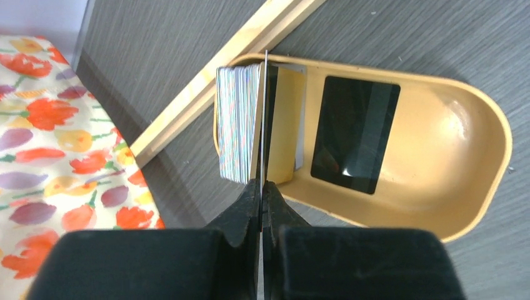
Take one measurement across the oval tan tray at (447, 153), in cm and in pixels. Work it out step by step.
Physical size ≈ 12.9 cm
Edges: (304, 139), (505, 168)
Size in pixels = √((505 − 304)² + (168 − 139)²) = 203 px
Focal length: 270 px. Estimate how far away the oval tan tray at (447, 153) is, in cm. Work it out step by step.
Distance from the camera = focal length × physical size / size in pixels = 270 × 12.9 / 203 = 17.2 cm
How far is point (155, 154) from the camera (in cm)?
33.1
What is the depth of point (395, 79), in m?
0.161
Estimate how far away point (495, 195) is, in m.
0.174
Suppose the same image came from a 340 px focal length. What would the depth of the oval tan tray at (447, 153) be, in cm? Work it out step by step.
Distance from the camera = focal length × physical size / size in pixels = 340 × 12.9 / 203 = 21.6 cm
